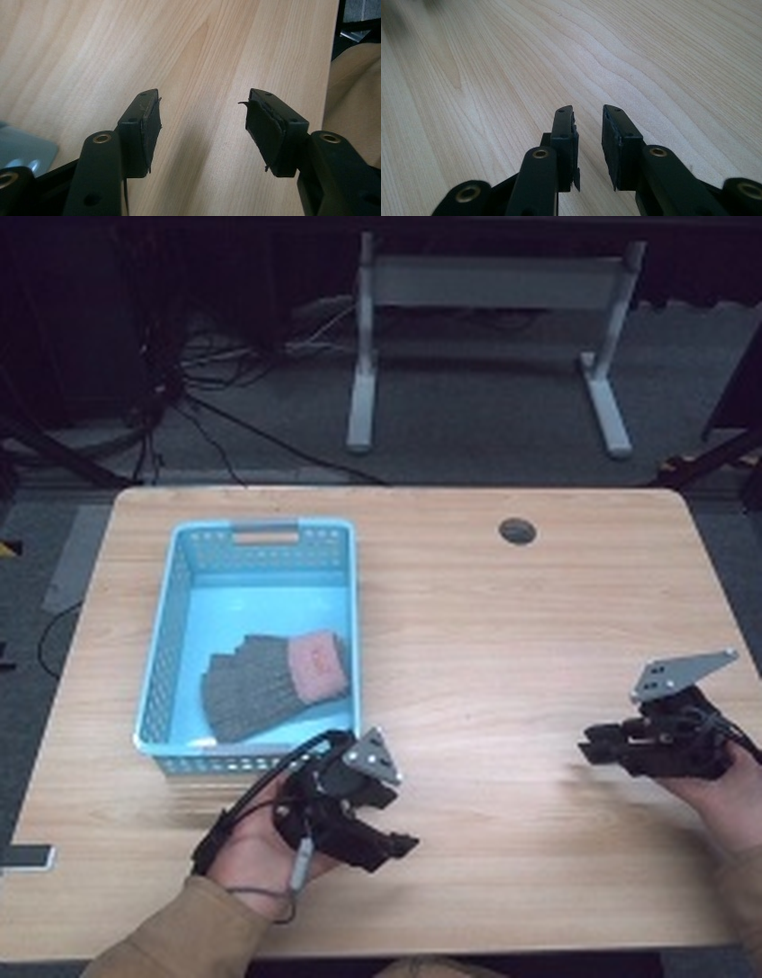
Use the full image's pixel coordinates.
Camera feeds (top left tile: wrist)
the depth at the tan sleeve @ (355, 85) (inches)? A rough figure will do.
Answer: ~7 in.
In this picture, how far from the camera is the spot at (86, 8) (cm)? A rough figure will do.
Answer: ~16 cm.
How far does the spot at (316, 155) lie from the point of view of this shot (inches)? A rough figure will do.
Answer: ~3 in.
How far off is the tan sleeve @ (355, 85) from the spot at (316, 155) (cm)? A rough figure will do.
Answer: ~17 cm.
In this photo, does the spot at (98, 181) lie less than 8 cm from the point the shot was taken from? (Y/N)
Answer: Y.
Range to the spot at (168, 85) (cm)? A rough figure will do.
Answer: ~15 cm.
